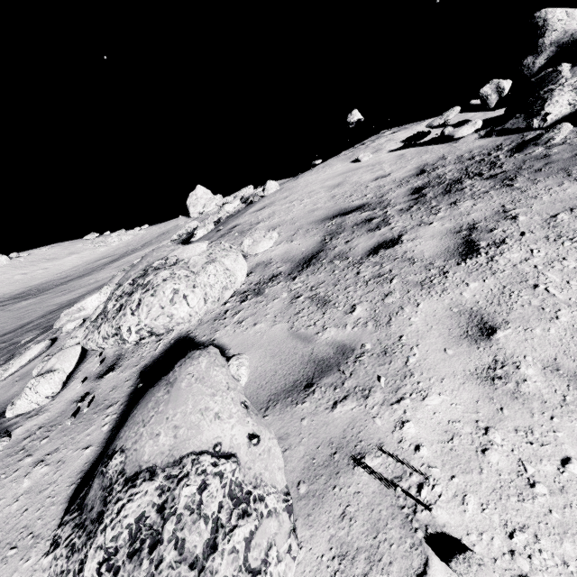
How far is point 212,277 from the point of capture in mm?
3221

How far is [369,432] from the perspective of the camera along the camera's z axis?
174 cm

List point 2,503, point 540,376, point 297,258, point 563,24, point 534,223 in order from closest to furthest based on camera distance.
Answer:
point 540,376 < point 2,503 < point 534,223 < point 297,258 < point 563,24

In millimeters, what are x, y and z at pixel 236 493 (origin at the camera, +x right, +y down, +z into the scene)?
(-260, 1029, 1447)

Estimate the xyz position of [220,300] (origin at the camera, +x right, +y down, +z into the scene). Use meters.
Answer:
(-0.80, 0.14, 3.38)

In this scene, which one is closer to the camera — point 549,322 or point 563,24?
point 549,322

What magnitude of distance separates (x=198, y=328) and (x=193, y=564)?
2.84 m

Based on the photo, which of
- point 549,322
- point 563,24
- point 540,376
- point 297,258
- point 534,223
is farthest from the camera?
point 563,24

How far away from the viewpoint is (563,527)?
3.84 ft

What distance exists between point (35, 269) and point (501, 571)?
38.2 m

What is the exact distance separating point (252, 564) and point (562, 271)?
2993mm

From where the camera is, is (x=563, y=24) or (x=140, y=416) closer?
(x=140, y=416)

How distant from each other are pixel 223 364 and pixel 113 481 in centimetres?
93

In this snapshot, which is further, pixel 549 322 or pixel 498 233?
pixel 498 233

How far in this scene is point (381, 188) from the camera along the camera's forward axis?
21.3 ft

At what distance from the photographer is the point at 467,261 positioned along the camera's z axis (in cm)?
297

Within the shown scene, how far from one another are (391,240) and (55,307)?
1419 cm

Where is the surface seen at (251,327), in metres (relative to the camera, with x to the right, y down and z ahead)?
(-0.44, 0.46, 3.37)

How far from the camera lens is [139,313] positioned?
9.77 ft

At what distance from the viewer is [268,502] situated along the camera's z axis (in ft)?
4.61

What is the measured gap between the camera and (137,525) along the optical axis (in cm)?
140

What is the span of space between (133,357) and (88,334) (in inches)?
23.8

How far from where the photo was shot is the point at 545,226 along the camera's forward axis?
3.07m
